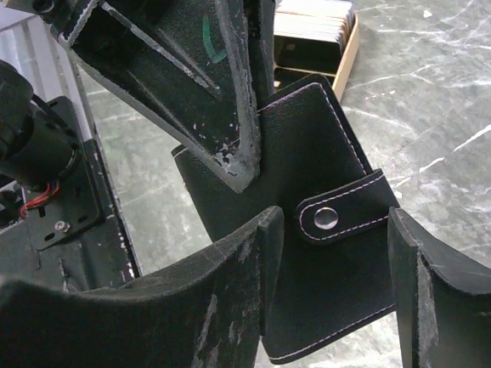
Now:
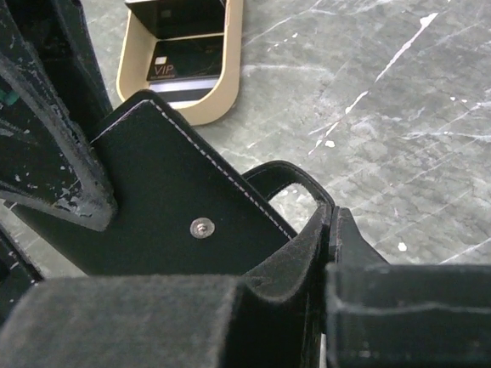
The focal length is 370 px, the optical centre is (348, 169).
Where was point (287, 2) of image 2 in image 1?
[393, 62]
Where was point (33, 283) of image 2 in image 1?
[119, 236]
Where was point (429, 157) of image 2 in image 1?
[485, 233]
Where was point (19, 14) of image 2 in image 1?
moved
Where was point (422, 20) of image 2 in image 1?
out of view
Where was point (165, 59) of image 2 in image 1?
[278, 83]
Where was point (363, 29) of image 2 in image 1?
[454, 102]
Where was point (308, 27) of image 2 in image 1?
[406, 88]
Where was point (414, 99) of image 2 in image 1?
[485, 177]
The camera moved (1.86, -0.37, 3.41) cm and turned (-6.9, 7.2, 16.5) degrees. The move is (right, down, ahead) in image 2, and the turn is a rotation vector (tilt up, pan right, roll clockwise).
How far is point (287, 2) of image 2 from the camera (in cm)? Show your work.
In image 1: (393, 62)
Lens distortion: small
With the camera's turn undone = (393, 62) rotated by (6.9, -7.2, -16.5) degrees = (308, 10)
Shift in x = 308 - 287 = 21 px
Pixels from centre = 308 - 348 = -40 px
Depth = (focal length * move right - pixels from centre * move ahead) / shift = (370 * 1.86 - (-40) * 3.41) / 21 = (688.2 - (-136.4)) / 21 = 824.6 / 21 = 39.3 cm
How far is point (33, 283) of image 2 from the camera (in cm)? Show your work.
In image 1: (119, 236)
Lens distortion: too large to triangulate
Estimated depth ~ 32.3 cm
